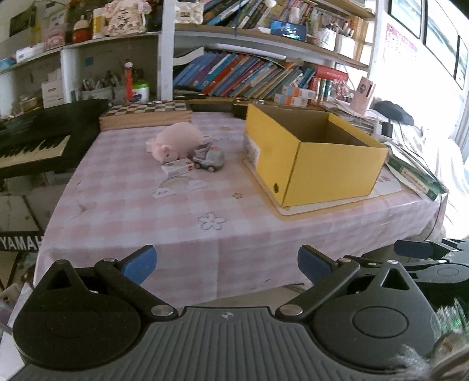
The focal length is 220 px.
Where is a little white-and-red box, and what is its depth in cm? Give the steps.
Location: (178, 166)
Endpoints: (164, 172), (193, 163)
Span in pixels = √((193 − 164)² + (172 − 163)²) = 30 px
Real span ≈ 5.9 cm
Distance from the camera = focal length × real span / span in pixels = 220 × 5.9 / 30 = 43.3 cm
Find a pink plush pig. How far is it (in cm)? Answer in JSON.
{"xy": [178, 140], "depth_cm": 41.1}
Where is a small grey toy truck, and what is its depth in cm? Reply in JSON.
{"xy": [210, 158], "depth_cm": 41.0}
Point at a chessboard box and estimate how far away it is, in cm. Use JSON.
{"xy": [146, 112], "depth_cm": 57.7}
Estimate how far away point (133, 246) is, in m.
0.265
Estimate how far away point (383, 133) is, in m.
0.738
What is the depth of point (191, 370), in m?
0.037
